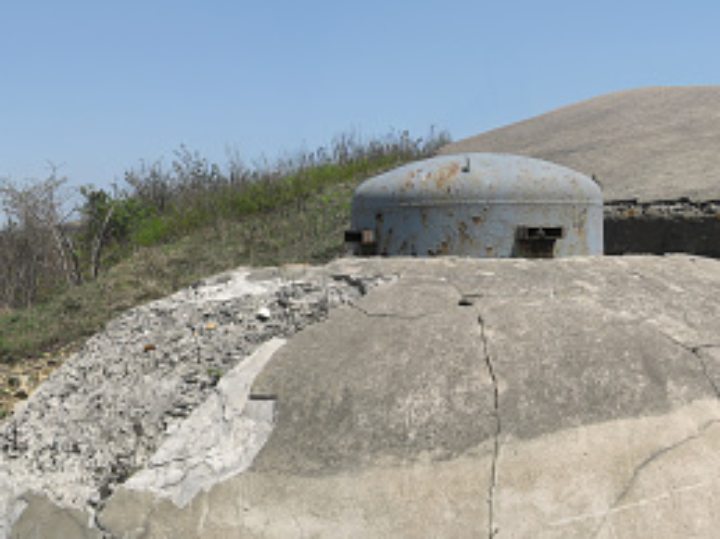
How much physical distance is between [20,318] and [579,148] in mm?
6019

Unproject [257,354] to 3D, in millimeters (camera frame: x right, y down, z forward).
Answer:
(-483, 397, 4506)

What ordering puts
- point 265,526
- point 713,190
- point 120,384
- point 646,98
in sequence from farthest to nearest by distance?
1. point 646,98
2. point 713,190
3. point 120,384
4. point 265,526

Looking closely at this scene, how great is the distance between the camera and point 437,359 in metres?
4.18

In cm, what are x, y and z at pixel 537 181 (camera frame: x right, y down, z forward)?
(90, -46, 540)

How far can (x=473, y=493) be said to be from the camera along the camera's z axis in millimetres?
3846

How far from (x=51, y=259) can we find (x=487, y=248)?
27.1ft

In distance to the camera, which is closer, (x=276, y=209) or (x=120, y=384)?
(x=120, y=384)

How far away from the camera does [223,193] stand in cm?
1397

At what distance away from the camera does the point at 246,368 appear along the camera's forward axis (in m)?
4.43

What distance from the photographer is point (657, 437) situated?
4.13m

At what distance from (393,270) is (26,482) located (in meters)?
2.05

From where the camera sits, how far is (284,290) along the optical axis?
4.95 metres

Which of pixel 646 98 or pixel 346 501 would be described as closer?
pixel 346 501

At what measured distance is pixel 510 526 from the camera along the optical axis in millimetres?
3801

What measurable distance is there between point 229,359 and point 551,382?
1.42 m

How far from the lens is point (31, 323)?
9.58 meters

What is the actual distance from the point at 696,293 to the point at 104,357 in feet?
9.70

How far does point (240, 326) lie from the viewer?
480cm

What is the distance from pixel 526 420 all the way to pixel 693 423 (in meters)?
0.69

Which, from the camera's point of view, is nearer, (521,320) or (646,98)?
(521,320)

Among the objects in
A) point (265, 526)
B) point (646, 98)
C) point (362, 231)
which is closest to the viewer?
point (265, 526)

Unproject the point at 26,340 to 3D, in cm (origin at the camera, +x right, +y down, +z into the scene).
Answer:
(-321, 70, 894)
